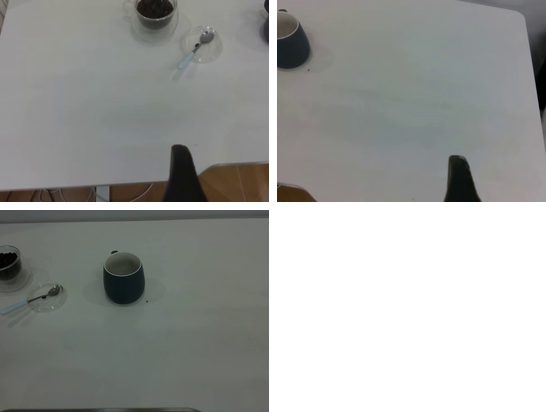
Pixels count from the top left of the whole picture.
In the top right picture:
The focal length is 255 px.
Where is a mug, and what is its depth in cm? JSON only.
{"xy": [291, 42], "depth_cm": 48.9}
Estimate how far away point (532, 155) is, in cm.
50.5
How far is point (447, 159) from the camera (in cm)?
48.4
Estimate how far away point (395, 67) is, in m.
0.574
